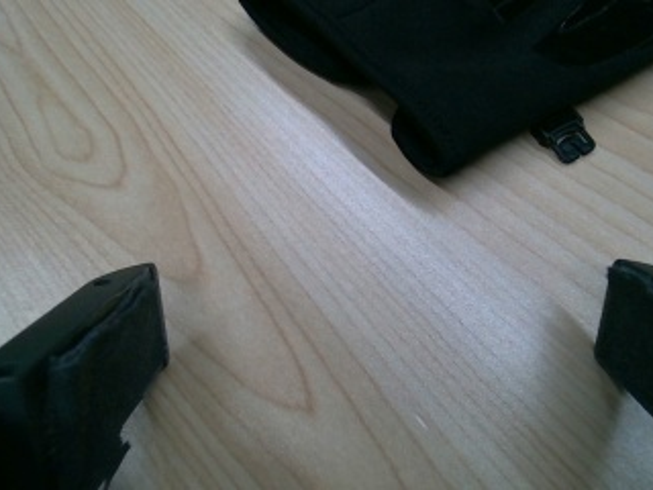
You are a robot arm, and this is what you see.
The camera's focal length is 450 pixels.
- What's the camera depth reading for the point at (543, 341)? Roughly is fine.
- In this image, the depth of the point at (543, 341) is roughly 4 in.
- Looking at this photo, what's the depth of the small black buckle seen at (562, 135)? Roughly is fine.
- The distance between the camera and the small black buckle seen at (562, 135) comes out to 5 in.
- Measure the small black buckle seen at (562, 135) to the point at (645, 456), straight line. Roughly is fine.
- A straight line from the small black buckle seen at (562, 135) to the point at (645, 456) would be 3 in long.
